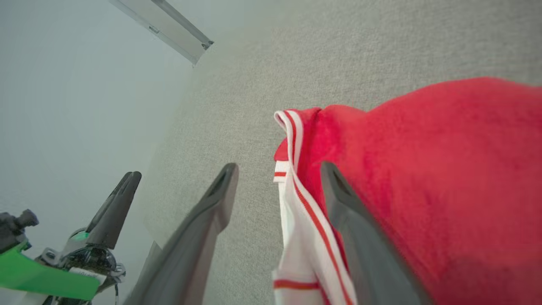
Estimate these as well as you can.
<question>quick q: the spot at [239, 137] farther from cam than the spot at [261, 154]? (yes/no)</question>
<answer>Yes.</answer>
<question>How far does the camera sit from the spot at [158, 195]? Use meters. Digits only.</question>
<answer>0.366</answer>
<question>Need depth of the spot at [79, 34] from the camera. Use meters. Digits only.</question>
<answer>0.715</answer>
